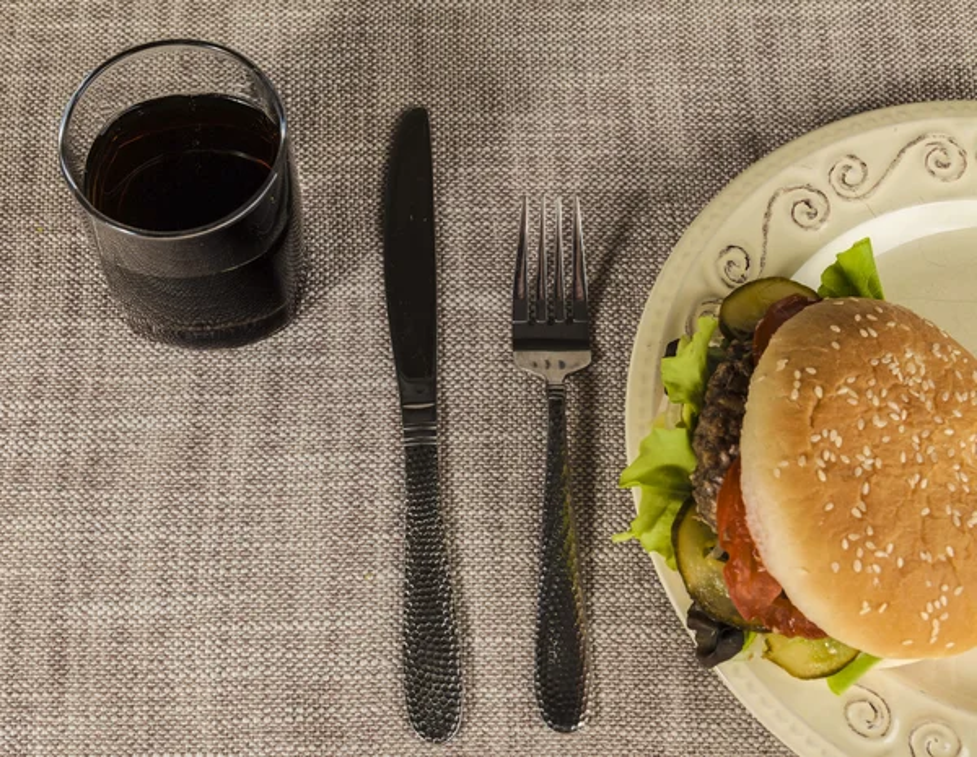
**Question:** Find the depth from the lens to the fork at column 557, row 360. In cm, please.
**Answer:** 53.5 centimetres

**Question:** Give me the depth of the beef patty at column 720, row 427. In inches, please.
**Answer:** 19.5 inches

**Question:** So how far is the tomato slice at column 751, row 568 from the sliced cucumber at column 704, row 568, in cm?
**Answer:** 2.0 centimetres

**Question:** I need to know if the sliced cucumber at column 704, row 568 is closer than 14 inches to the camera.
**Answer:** Nope

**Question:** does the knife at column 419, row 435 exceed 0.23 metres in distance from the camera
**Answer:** Yep

